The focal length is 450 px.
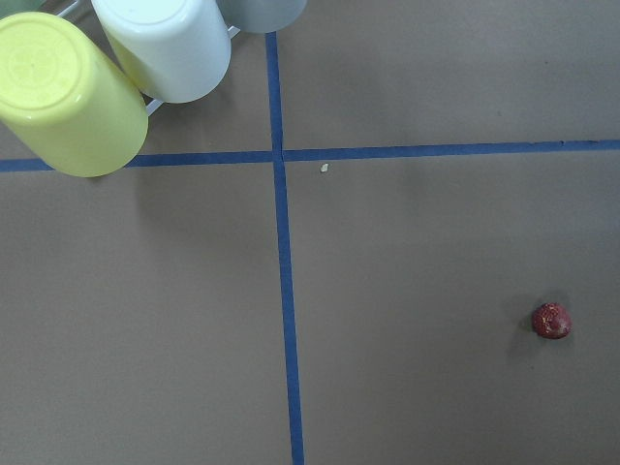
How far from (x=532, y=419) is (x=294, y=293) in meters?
0.239

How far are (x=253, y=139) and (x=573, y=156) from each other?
29.6 cm

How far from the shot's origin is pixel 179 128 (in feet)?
1.239

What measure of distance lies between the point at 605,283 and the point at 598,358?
6.9 centimetres

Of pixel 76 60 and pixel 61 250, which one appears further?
pixel 61 250

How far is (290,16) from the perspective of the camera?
0.312 meters

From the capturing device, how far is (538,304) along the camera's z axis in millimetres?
404

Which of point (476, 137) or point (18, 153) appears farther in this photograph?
point (476, 137)

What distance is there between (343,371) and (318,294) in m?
0.068

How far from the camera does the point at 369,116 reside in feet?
1.308

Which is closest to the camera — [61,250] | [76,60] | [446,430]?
[76,60]

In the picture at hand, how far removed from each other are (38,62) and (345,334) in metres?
0.285

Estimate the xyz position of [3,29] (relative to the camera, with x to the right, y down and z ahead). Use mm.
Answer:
(-147, -98, 213)

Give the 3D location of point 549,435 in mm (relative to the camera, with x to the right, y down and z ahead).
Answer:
(211, 177, 397)

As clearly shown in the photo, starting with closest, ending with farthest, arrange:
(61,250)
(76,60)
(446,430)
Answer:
1. (76,60)
2. (61,250)
3. (446,430)

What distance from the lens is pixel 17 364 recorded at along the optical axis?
1.142 feet

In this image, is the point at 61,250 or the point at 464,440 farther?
the point at 464,440

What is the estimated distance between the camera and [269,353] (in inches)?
14.67

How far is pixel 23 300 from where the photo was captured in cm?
35.2

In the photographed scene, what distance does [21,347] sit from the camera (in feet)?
1.146

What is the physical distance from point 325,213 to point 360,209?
3.1 centimetres

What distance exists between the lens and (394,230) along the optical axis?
394mm

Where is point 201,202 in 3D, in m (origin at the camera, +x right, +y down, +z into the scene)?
(-0.091, -0.027, 0.375)
